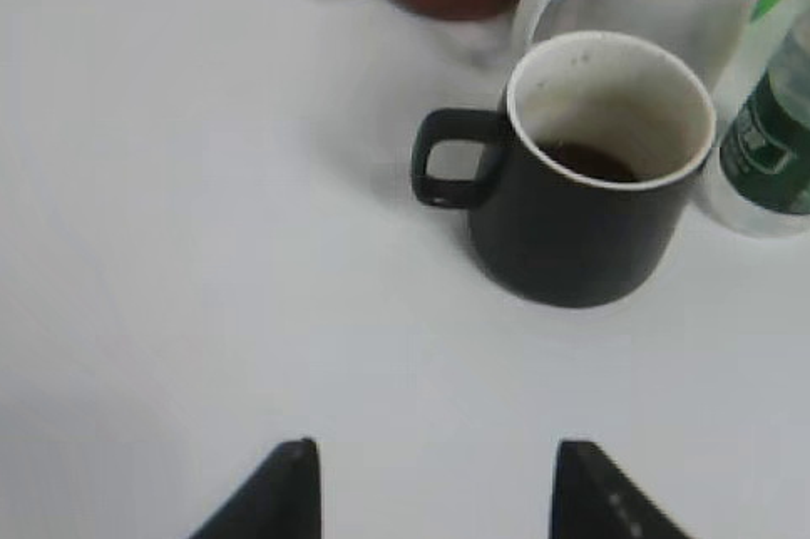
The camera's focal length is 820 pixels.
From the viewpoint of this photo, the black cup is 327 mm away.
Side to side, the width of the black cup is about 114 mm.
